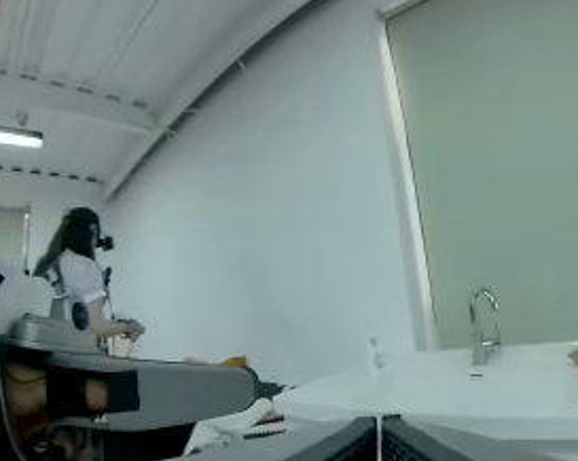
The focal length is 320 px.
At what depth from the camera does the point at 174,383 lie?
149 mm

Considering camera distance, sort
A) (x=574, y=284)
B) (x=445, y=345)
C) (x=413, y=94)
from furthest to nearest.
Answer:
(x=413, y=94)
(x=445, y=345)
(x=574, y=284)

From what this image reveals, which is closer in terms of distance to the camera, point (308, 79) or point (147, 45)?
point (308, 79)

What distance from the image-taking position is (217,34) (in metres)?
2.081

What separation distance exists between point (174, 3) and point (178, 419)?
2319mm

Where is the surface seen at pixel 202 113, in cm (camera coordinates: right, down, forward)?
(-69.3, -90.2, 247.6)

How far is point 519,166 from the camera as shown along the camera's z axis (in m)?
0.958

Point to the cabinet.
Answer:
(519, 390)

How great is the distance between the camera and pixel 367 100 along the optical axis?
4.442ft

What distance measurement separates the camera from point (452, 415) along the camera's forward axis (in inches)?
19.69

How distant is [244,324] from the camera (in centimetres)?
186.4

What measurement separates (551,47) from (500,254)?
2.886ft

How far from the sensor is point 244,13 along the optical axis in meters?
1.904

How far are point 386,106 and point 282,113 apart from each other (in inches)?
25.79

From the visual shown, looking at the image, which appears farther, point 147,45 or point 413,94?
point 147,45

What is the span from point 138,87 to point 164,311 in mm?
1856

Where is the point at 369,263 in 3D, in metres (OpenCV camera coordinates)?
(0.326, 0.135, 1.262)

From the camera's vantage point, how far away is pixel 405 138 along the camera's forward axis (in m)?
1.345
